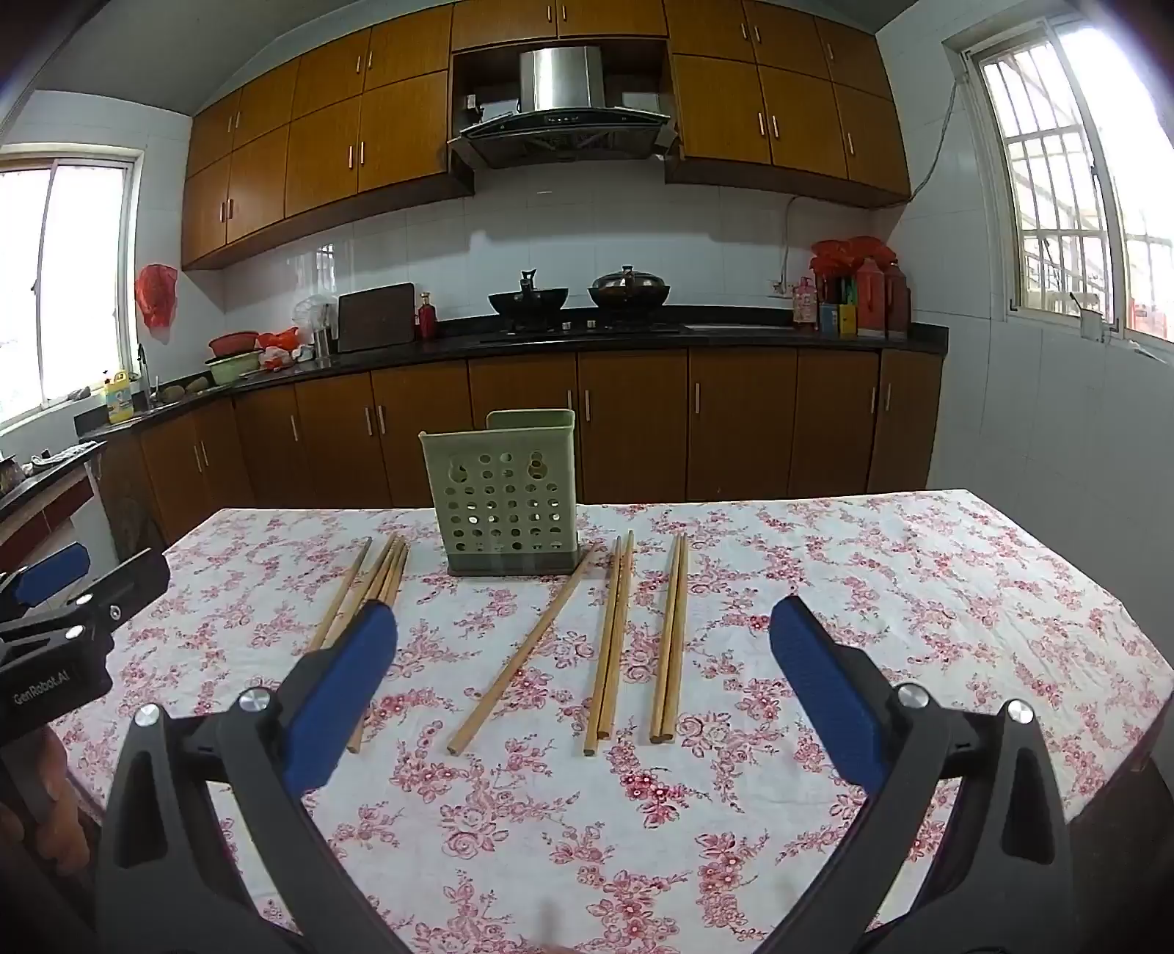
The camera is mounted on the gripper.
Moving the wooden chopstick located at (462,737) only sideways to close the gap with the slanted chopstick located at (674,568), does it go right or left? right
To stack the wooden chopstick located at (462,737) on top of the slanted chopstick located at (674,568), which way across the picture must the wooden chopstick located at (462,737) be moved, right or left? right
If a point cloud filter discards everything beyond a cutoff distance, which of the slanted chopstick located at (674,568) or the wooden chopstick located at (462,737) could survive while the other is cut? the wooden chopstick
